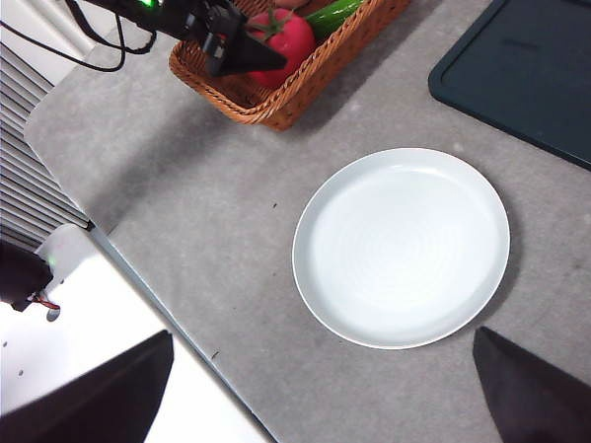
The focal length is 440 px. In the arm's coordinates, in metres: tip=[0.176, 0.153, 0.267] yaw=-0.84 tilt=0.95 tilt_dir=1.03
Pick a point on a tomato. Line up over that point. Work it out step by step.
Tomato: pixel (285, 39)
Spot straight below the gripper: (448, 434)
Offset right in the picture ≈ -0.105 m
Offset up in the picture ≈ 0.368 m
Picture right, in the arm's axes = (cos(yaw), sin(yaw)) = (cos(-0.84), sin(-0.84)) = (0.667, -0.745)
Picture up, in the arm's axes = (-sin(yaw), cos(yaw)) = (0.745, 0.667)
Move = offset right × picture right + offset up × picture up = -0.105 × (0.667, -0.745) + 0.368 × (0.745, 0.667) = (0.204, 0.324) m
Target = tip + move = (0.176, 0.153) + (0.204, 0.324) = (0.380, 0.477) m
Distance to move = √(0.204² + 0.324²) = 0.383 m
Lined up before the move (within 0.02 m)? 0.383 ≥ 0.02, so no
